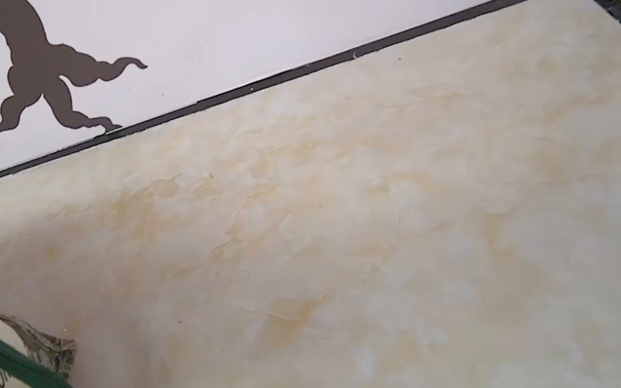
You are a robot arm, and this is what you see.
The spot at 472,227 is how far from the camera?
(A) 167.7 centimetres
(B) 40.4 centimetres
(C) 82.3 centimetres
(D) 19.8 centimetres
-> (B)
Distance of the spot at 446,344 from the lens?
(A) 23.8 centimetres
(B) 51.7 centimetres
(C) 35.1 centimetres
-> (C)
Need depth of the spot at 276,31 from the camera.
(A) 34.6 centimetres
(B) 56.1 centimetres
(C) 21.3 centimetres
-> (B)
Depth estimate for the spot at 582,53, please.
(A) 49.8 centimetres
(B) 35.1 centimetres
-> (A)
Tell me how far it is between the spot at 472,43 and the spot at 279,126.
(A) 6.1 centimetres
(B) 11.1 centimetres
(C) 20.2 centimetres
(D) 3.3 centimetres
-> (C)
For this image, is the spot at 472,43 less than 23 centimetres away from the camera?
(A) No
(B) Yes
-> (A)
